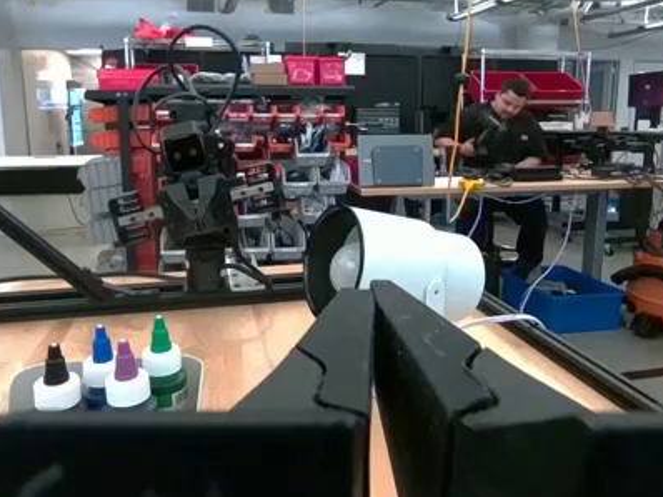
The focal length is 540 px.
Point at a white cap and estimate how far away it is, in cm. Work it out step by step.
Pixel: (127, 391)
Opposite edges: (107, 393), (149, 385)
Size in the image = sqrt((149 - 107)^2 + (393 - 385)^2) = 43 px
True size: about 2.5 cm
Depth = focal length * true size / size in the image = 540 * 2.5 / 43 = 31.4 cm
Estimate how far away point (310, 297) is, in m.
0.530
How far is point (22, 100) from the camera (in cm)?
480.9
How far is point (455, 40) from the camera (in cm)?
526.5
